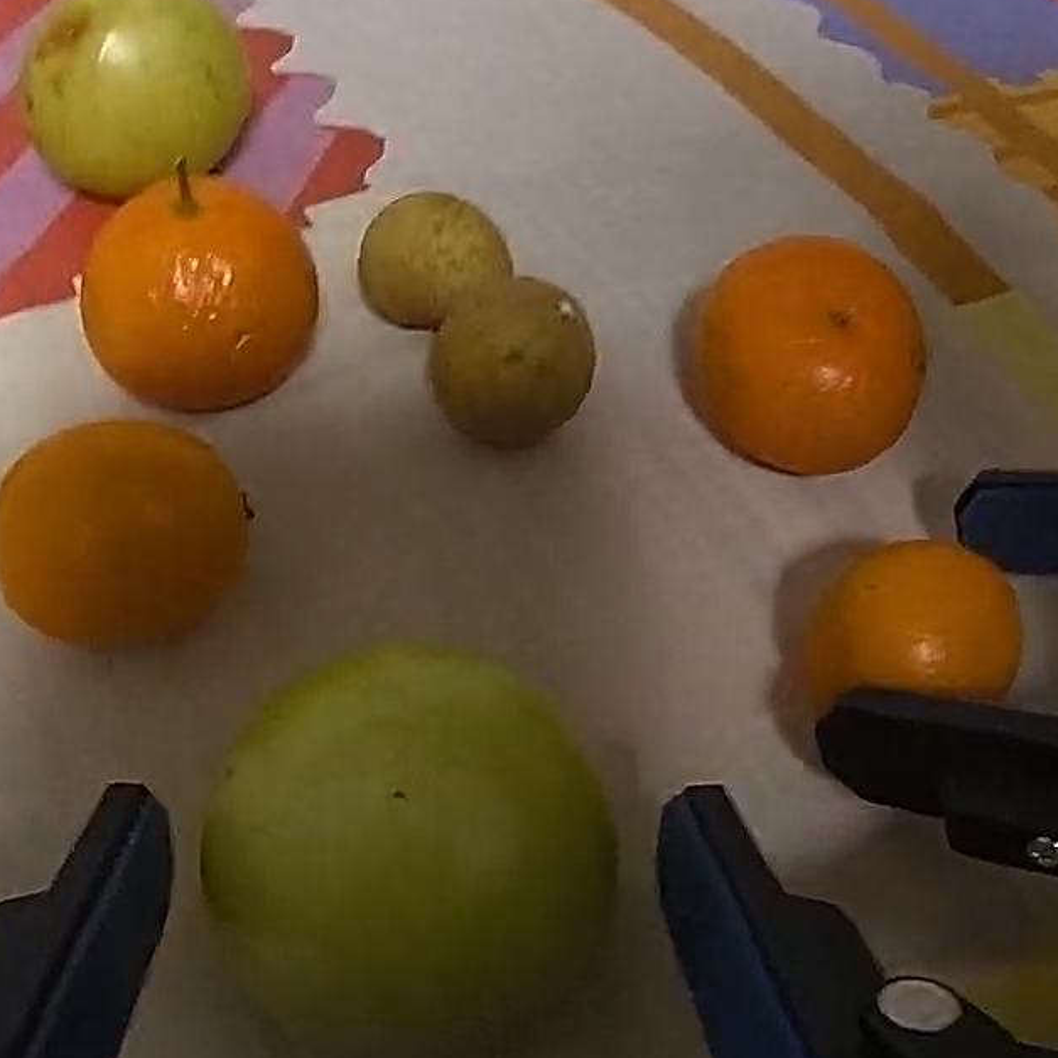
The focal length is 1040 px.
To grasp the large green fruit at (410, 822), what opening width is needed, in mm? approx. 43mm
Tell me how far into the scene the large green fruit at (410, 822) sits, measured from the camera. Give it in mm. approx. 99mm
